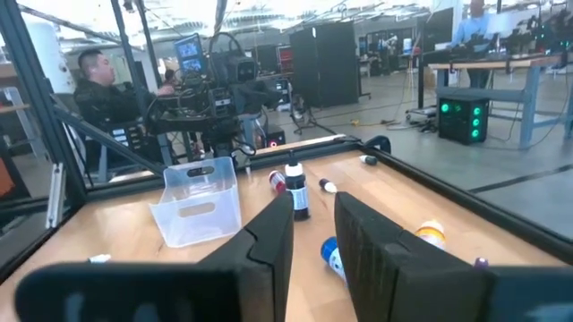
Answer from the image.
A scanner reads this picture one horizontal line at a time, beginning with the bottom line. Which of the blue bottle near 329,249 or the dark white-capped dropper bottle near 295,177 does it reach first? The blue bottle.
Seen from the camera, does reaching the blue bottle near 329,249 from its left put the hand between the orange-yellow bottle near 431,231 and the blue bottle near 329,249? No.
If this photo were mirrored left-to-right, would the orange-yellow bottle near 431,231 then appear to the right of the dark white-capped dropper bottle near 295,177? No.
